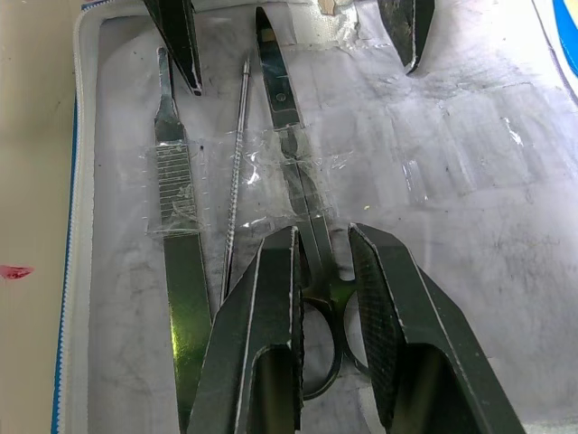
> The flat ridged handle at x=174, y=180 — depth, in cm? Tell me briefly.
Seen from the camera, the flat ridged handle at x=174, y=180 lies at a depth of 11.4cm.
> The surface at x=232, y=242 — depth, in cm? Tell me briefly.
Seen from the camera, the surface at x=232, y=242 lies at a depth of 10.5cm.
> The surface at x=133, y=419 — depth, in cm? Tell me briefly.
Seen from the camera, the surface at x=133, y=419 lies at a depth of 8.7cm.
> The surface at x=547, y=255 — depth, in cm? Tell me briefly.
Seen from the camera, the surface at x=547, y=255 lies at a depth of 10.7cm.
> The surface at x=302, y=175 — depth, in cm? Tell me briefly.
Seen from the camera, the surface at x=302, y=175 lies at a depth of 11.4cm.
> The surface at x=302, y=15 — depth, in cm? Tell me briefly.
Seen from the camera, the surface at x=302, y=15 lies at a depth of 14.1cm.
